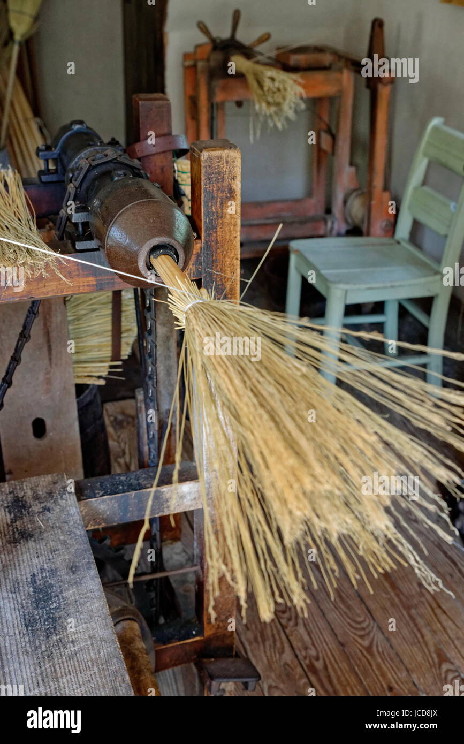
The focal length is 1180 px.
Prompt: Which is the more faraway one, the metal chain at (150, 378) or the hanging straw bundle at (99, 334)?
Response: That's the hanging straw bundle.

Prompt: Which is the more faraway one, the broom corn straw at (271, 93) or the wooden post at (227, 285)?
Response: That's the broom corn straw.

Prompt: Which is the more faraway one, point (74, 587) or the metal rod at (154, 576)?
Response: That's the metal rod at (154, 576).

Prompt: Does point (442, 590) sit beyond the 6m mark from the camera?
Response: No.

